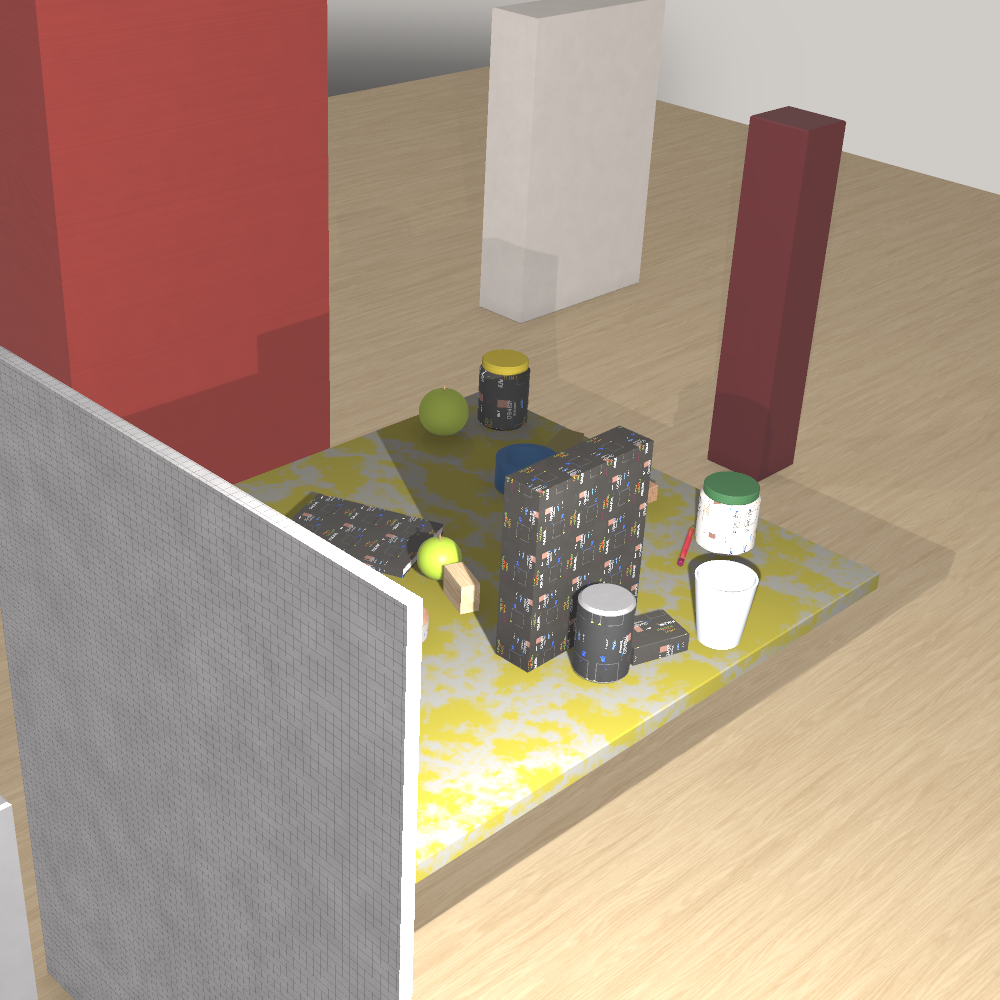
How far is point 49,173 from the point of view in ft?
10.564

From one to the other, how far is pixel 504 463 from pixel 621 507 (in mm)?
423

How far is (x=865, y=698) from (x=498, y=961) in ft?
3.648

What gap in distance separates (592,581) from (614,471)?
15.6cm

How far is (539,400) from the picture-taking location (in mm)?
4533

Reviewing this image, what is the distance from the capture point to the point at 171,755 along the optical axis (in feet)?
6.385

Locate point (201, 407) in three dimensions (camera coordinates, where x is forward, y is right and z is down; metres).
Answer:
(3.740, -0.721, -0.223)

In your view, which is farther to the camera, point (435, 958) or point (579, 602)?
point (435, 958)

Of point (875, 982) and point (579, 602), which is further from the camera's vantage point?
point (875, 982)

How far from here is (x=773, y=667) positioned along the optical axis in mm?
3387

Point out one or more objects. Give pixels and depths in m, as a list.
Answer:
- book [368,532]: 2.263 m
- can [604,633]: 1.942 m

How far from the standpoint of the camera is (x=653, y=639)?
2.027 metres

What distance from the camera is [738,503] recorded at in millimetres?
2235

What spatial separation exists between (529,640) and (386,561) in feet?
1.022

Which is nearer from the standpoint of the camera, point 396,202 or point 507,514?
point 507,514

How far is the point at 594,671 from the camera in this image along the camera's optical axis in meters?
1.972

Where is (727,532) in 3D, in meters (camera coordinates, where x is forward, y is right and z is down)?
(2.254, 0.331, 0.047)

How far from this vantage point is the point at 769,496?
4079mm
